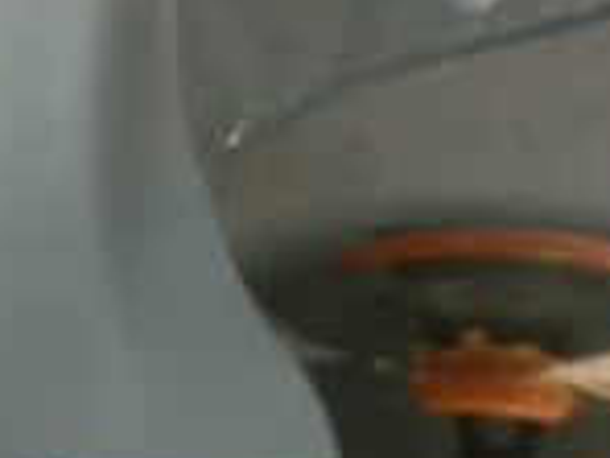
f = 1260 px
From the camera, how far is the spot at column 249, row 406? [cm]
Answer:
13.5 centimeters
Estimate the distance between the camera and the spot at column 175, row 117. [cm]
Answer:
14.4 centimeters
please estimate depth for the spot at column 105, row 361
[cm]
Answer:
13.7 centimeters
